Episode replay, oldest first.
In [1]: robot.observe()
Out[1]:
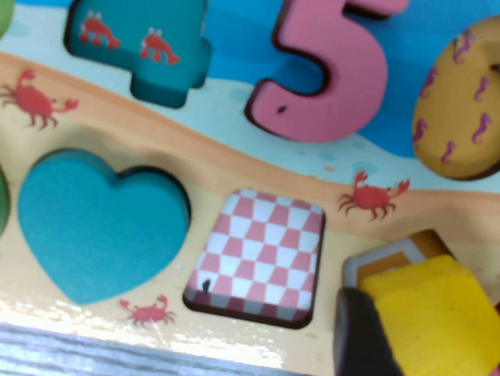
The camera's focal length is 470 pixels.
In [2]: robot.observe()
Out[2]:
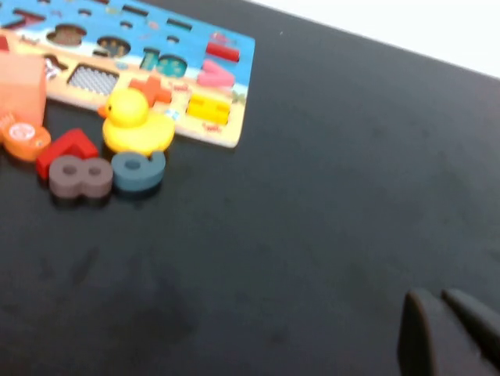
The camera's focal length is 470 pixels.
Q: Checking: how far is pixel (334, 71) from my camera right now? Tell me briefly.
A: The distance between the lens and pixel (334, 71) is 0.362 m.
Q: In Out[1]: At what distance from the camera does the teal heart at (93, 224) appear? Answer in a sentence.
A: The camera sees the teal heart at (93, 224) at a depth of 0.086 m.
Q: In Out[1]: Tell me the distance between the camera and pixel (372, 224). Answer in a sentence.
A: Seen from the camera, pixel (372, 224) lies at a depth of 0.099 m.
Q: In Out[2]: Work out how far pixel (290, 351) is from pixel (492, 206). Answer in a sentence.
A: Taking depth into account, pixel (290, 351) and pixel (492, 206) are 0.181 m apart.
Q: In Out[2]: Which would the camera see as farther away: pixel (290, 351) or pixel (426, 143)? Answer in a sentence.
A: Of the pair pixel (290, 351) and pixel (426, 143), the one farther out is pixel (426, 143).
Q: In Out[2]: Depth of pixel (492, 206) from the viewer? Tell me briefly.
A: Along the camera's viewing axis, pixel (492, 206) is 0.300 m out.
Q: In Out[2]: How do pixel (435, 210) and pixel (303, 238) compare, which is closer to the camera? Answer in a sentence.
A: Comparing how far pixel (435, 210) and pixel (303, 238) are from the camera, the nearer is pixel (303, 238).
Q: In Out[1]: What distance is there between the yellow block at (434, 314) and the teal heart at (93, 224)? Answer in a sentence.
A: Measured point to point, the yellow block at (434, 314) and the teal heart at (93, 224) are 0.067 m apart.
